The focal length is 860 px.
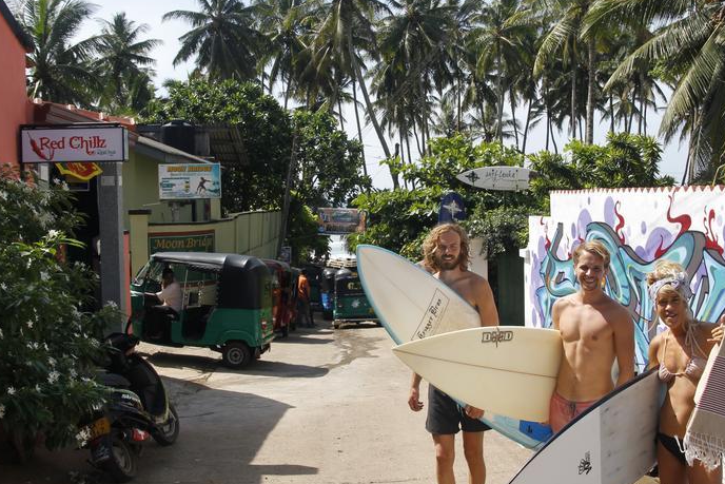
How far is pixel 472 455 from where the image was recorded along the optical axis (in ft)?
17.1

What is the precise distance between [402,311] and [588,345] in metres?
1.53

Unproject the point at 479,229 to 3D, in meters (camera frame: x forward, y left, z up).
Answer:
(18.04, -2.46, 0.27)

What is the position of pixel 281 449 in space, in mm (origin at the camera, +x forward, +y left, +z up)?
(7707, 715, -1842)

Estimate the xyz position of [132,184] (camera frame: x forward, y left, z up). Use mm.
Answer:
(25036, 6657, 1679)

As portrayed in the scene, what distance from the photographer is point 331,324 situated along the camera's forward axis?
2520cm

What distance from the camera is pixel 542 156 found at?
2074 centimetres

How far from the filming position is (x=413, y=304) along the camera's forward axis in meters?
5.64

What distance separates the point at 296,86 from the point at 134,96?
10922mm

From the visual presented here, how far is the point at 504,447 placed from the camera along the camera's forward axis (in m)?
7.78

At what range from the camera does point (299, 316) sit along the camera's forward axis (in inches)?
910

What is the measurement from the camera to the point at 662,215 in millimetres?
6942

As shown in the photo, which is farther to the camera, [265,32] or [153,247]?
[265,32]

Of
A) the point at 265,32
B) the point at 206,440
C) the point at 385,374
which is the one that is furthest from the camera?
the point at 265,32

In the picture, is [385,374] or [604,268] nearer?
[604,268]

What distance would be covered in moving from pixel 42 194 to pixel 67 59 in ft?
108

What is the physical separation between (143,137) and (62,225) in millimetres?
18958

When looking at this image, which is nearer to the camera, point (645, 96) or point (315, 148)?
point (315, 148)

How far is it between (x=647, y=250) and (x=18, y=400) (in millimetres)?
5122

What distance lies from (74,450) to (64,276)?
2.53 m

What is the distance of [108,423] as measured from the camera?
6.48 metres

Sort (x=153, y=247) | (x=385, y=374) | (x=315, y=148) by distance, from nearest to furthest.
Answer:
(x=385, y=374) → (x=153, y=247) → (x=315, y=148)

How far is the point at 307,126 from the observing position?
35.7 metres
